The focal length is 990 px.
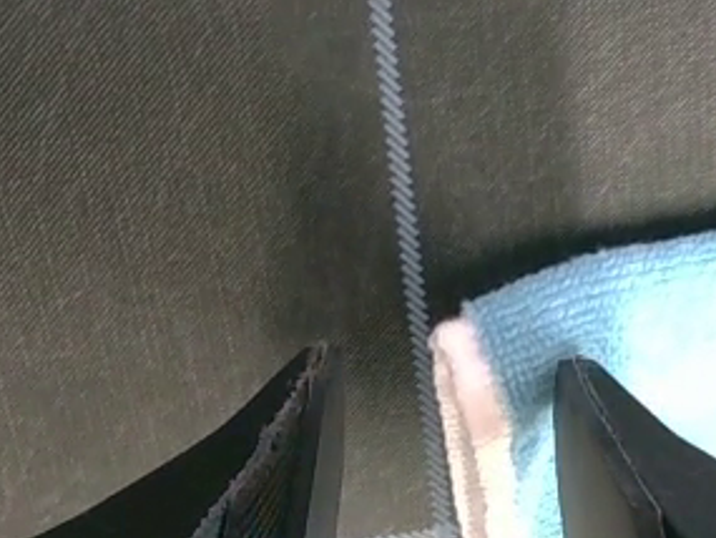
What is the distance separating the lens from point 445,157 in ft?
0.49

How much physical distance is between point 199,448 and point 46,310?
0.06m

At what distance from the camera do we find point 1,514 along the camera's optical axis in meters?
0.17

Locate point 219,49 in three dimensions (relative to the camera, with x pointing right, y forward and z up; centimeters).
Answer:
(-2.0, 14.5, 3.2)

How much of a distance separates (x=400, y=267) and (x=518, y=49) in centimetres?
3.8

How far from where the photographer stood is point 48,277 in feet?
0.51

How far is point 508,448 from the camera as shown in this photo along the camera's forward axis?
0.498 ft

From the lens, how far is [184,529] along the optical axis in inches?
3.37

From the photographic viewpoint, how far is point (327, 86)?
14.7 centimetres

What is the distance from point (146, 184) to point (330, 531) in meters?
0.06

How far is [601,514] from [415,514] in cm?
7.3

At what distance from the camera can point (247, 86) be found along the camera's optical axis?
14.6cm

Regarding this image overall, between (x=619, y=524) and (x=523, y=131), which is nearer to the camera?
(x=619, y=524)

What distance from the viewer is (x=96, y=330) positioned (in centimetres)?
15.7

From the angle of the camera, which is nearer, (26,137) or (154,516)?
(154,516)

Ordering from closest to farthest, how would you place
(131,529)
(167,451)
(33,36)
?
(131,529) → (33,36) → (167,451)

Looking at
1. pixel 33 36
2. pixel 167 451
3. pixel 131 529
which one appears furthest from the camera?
pixel 167 451

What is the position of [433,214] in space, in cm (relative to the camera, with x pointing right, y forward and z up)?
(1.2, 15.3, 0.8)

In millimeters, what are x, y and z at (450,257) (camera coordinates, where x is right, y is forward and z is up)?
(15, 155, 2)

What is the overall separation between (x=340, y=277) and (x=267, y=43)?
0.122ft

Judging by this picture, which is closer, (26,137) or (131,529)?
(131,529)

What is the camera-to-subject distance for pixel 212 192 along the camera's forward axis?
0.15m

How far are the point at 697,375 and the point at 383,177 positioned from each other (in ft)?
0.19
